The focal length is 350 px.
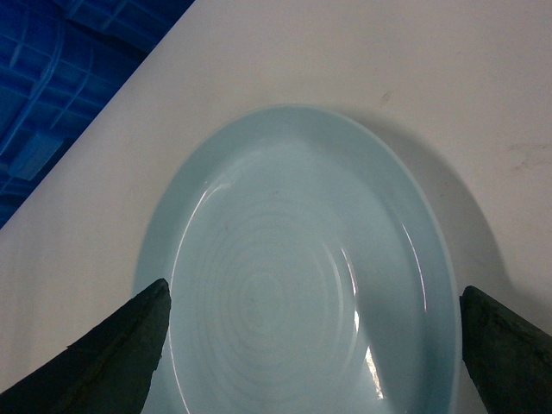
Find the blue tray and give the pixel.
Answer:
(293, 275)

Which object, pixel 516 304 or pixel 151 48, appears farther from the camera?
pixel 151 48

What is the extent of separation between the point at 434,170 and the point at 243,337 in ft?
0.37

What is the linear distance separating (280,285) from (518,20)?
0.449ft

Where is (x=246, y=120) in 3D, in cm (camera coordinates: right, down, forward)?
(-1.8, -4.8, 17.6)

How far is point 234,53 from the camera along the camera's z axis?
0.740 feet

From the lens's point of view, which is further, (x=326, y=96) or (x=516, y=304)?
(x=326, y=96)

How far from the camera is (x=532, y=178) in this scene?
108 mm

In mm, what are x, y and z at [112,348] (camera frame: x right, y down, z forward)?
(-35, 28, 70)

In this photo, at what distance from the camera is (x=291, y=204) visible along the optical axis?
16.4 centimetres

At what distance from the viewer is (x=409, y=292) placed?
121 millimetres

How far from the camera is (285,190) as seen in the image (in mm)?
169

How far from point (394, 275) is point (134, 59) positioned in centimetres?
36.6

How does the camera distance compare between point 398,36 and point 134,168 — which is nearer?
point 398,36

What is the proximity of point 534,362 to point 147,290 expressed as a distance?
9.1 centimetres

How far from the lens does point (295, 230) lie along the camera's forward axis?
0.16m

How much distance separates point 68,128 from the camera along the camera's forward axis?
0.39 meters

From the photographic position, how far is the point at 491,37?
0.410 ft
